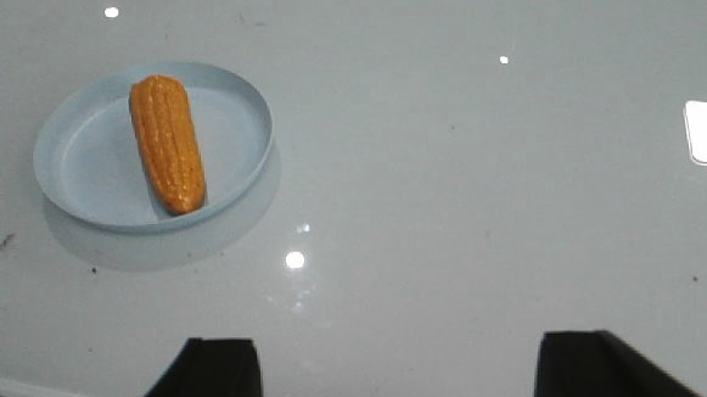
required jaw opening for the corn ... 4.3 centimetres
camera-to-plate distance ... 49.4 centimetres
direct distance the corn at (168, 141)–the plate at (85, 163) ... 8.8 centimetres
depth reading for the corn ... 45.9 centimetres
